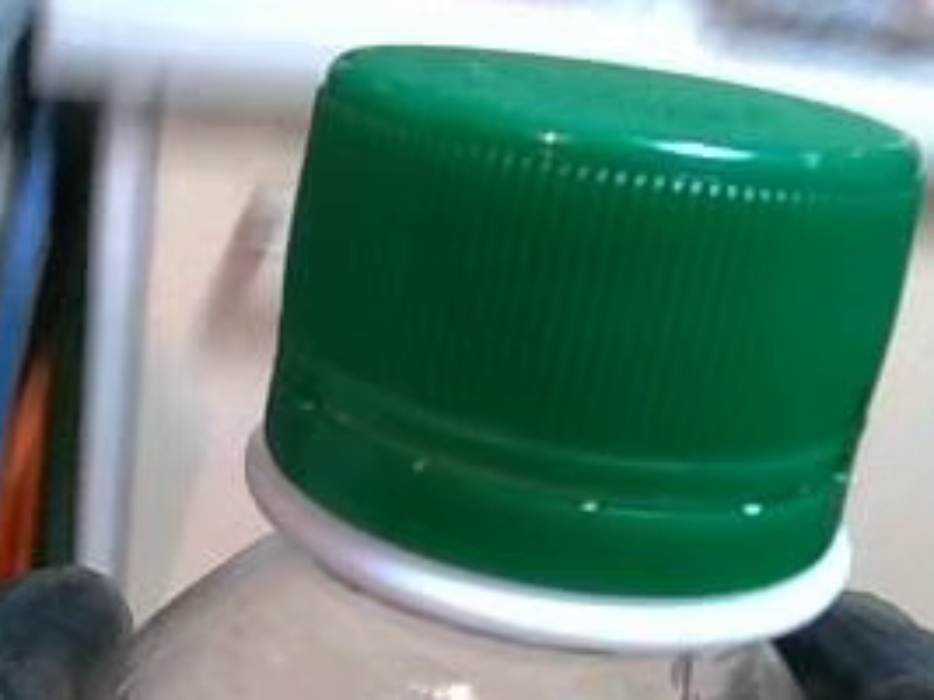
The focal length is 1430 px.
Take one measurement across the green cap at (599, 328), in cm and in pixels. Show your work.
Actual size: about 2.8 cm
Edge pixels: (288, 266), (871, 383)
Apparent size = sqrt((871 - 288)^2 + (383 - 266)^2) = 595 px
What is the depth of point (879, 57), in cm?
65.9
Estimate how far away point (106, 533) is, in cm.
65.9
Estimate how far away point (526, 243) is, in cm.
6.0
